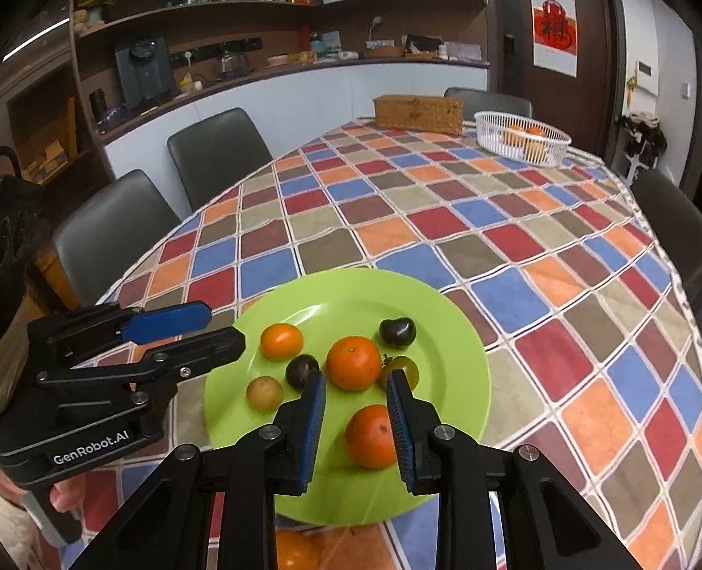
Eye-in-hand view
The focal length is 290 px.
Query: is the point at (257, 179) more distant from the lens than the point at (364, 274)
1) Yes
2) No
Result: 1)
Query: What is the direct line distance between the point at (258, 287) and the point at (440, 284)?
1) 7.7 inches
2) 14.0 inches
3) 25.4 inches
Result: 1)
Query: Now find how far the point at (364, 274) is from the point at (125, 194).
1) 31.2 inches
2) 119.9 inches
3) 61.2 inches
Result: 1)
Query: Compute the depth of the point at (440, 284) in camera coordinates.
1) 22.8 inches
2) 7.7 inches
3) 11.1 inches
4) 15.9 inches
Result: 3)
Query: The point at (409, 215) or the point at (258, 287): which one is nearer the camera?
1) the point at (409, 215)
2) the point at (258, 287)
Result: 2)
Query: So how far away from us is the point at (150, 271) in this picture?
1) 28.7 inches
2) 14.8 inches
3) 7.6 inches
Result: 2)
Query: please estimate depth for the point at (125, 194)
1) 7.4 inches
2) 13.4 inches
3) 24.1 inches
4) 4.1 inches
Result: 3)
